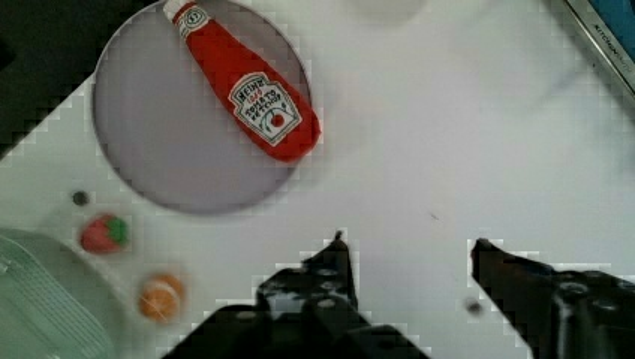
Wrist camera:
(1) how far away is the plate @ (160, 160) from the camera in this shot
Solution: I'd say 52.9 centimeters.
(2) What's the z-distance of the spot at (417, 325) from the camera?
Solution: I'd say 53.2 centimeters.
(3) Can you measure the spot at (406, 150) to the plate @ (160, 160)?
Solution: Roughly 28.3 centimeters.
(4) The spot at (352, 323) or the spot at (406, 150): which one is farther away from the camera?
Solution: My answer is the spot at (406, 150).
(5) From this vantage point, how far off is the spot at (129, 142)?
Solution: 51.9 centimeters from the camera.
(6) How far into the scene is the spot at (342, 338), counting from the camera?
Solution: The depth is 8.9 centimeters.
